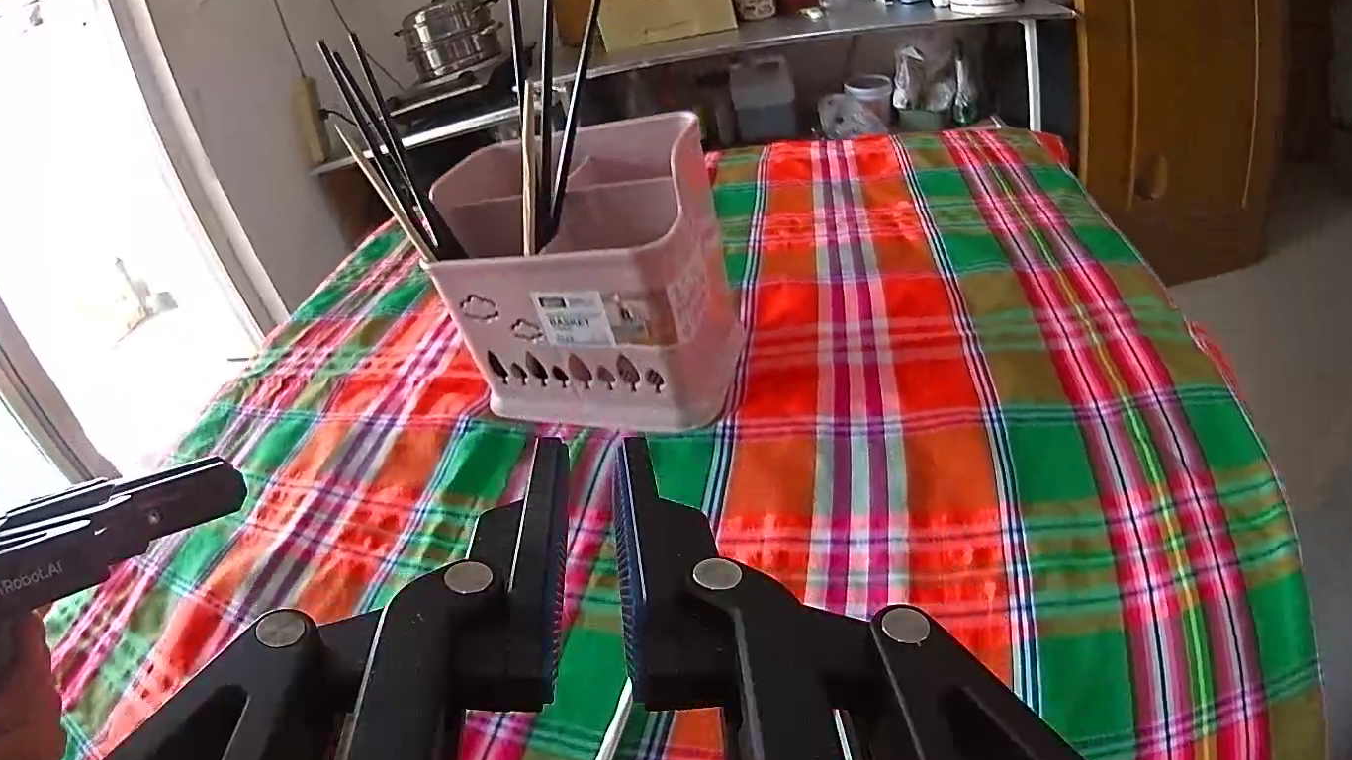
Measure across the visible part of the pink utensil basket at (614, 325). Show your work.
Real size ≈ 15.1 cm
Opposite edges: (452, 315), (722, 259)
Apparent size = sqrt((722 - 452)^2 + (315 - 259)^2) = 276 px
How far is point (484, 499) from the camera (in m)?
0.311
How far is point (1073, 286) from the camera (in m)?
0.288
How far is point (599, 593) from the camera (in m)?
0.243
